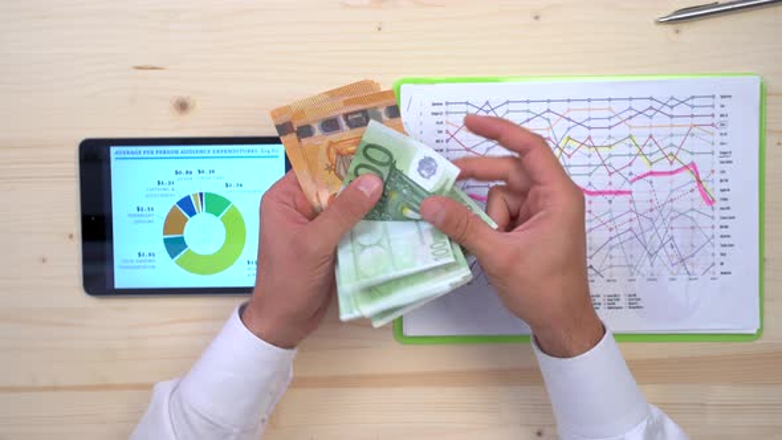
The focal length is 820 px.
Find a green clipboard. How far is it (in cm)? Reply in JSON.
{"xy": [619, 338], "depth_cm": 68.2}
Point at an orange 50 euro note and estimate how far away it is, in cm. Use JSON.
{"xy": [332, 134], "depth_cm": 61.1}
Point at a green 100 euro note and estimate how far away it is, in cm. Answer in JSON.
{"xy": [389, 252], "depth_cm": 59.3}
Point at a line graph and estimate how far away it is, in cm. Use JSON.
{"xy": [627, 188], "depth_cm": 67.7}
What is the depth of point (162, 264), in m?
0.691
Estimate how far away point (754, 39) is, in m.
0.674
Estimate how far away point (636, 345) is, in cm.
68.3
